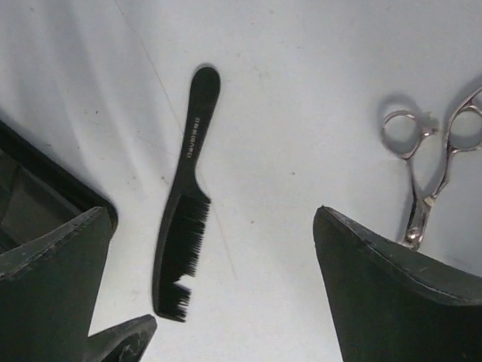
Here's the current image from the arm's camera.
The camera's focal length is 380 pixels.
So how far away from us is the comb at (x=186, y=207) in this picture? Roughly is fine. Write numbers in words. Two hundred ninety-one millimetres.
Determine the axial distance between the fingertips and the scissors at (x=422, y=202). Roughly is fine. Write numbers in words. Fifty-two millimetres.
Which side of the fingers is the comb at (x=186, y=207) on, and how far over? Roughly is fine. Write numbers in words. Left: nineteen millimetres.
